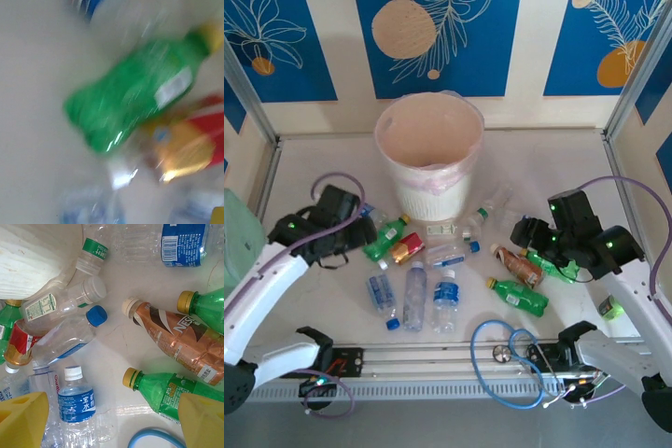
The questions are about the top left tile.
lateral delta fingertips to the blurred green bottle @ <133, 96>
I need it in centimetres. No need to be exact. right 3
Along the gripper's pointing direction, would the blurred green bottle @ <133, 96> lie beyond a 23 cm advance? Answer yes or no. no
